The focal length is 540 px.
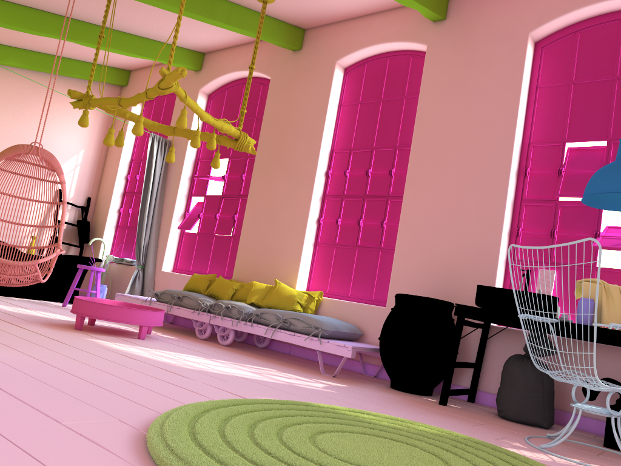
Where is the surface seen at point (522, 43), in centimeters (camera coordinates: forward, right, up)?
(520, 205, 189)

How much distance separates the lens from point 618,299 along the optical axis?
388 centimetres

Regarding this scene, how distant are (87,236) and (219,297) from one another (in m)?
3.90

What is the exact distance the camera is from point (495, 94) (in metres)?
5.27

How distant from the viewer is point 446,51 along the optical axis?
5708mm

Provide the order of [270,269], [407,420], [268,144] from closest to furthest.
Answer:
[407,420]
[270,269]
[268,144]

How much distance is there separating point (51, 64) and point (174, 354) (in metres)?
6.26

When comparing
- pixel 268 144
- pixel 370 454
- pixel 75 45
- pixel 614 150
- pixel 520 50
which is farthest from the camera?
pixel 75 45

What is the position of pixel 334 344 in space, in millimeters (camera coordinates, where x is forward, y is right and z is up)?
(4855, 216, -954)

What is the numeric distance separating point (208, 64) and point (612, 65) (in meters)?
5.57

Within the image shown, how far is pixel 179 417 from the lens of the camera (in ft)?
7.37

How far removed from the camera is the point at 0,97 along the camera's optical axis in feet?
26.7

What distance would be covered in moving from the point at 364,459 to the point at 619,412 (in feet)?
6.41

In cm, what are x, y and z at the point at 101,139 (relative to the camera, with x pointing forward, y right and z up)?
(946, -367, 175)

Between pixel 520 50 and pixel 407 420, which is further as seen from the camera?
pixel 520 50

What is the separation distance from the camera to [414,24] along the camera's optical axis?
603 cm

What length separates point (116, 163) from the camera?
929 cm

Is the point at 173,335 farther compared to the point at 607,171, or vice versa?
the point at 173,335

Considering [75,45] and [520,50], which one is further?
[75,45]

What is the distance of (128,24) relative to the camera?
6.95 m

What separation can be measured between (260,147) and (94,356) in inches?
161

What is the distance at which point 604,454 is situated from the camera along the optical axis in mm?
3397

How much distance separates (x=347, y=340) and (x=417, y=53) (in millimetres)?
3338
